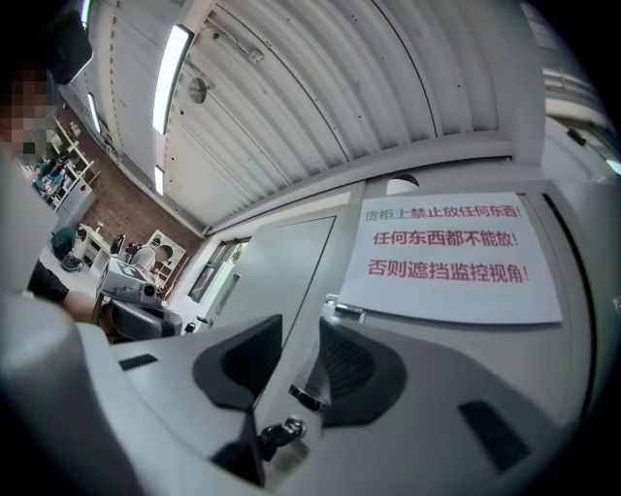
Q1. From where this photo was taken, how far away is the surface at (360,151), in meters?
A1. about 1.04 m

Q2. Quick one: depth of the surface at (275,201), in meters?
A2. about 1.68 m

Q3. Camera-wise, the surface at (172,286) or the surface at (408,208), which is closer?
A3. the surface at (408,208)

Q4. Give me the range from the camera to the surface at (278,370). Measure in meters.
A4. about 0.14 m

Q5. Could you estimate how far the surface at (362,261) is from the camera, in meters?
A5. about 0.15 m

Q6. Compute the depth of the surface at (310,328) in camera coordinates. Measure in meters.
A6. about 0.16 m

